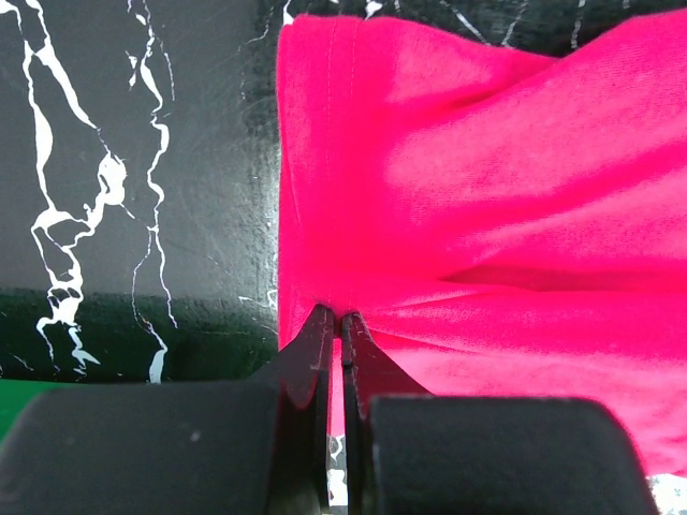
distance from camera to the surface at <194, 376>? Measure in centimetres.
The depth is 20 cm.
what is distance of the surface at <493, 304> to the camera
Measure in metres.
About 0.15 m from the camera.
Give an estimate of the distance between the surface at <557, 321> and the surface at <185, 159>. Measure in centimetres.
Somewhere around 15 cm.
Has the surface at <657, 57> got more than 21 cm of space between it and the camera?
no
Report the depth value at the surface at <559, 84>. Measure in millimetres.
The surface at <559, 84> sits about 129 mm away.
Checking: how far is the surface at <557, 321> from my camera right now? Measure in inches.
Roughly 6 in from the viewpoint.
